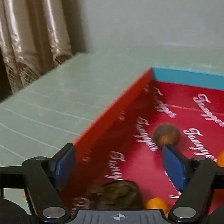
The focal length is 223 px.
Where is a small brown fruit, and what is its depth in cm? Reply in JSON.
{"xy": [166, 134], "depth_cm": 23.6}
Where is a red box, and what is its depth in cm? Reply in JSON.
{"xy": [113, 124], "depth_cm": 23.3}
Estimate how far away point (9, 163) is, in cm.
24.3
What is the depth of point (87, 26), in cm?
63.3
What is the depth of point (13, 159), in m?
0.250
